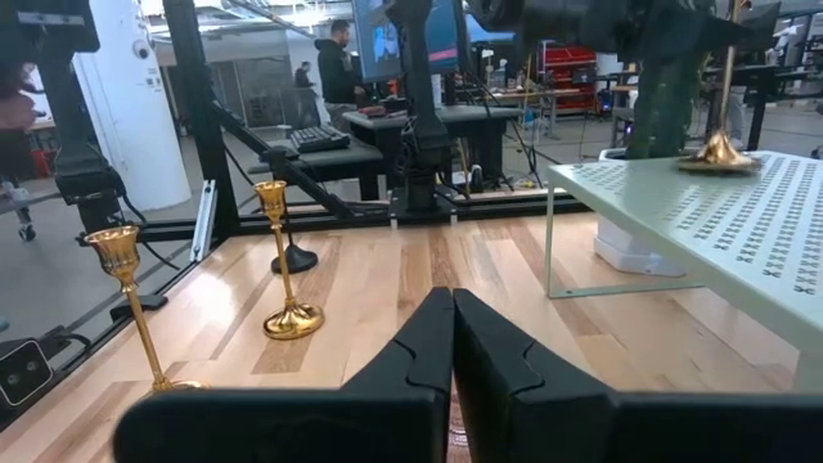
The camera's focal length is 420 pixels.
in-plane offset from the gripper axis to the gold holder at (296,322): 13.6 centimeters left and 19.1 centimeters down
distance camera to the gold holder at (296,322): 45.3 centimeters
